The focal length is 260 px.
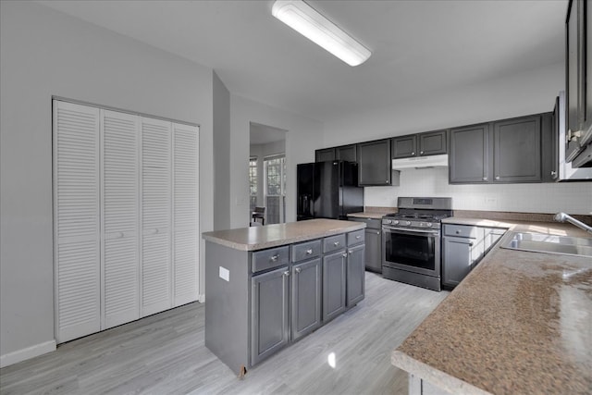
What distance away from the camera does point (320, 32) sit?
7.29ft

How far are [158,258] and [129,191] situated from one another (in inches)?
30.9

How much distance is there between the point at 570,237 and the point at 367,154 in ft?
9.28

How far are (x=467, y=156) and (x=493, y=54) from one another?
1.22 metres

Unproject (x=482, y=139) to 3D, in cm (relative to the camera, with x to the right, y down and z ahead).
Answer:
(244, -76, 335)

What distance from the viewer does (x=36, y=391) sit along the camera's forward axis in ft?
5.61

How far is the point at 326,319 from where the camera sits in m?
2.44

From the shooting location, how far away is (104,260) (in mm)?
2443

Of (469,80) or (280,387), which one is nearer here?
(280,387)

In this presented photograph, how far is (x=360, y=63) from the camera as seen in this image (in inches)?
110

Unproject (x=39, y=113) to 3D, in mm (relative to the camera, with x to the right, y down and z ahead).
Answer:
(-2109, -691, 2105)

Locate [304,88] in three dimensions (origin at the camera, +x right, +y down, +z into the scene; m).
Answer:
(0.13, -1.62, 3.80)

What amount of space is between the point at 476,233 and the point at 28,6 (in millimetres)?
4899

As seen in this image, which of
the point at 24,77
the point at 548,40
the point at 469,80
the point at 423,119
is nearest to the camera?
the point at 24,77

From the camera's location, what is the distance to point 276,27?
239cm

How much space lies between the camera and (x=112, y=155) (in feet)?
8.18

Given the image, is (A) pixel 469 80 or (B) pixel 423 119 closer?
(A) pixel 469 80

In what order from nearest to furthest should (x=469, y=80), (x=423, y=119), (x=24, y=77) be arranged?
(x=24, y=77)
(x=469, y=80)
(x=423, y=119)

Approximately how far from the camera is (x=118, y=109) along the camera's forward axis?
2.52 meters

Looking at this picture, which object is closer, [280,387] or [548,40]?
[280,387]

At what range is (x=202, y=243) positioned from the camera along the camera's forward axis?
3.16 meters

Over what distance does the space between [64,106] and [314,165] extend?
3.42 metres

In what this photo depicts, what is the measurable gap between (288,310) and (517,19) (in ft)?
10.5
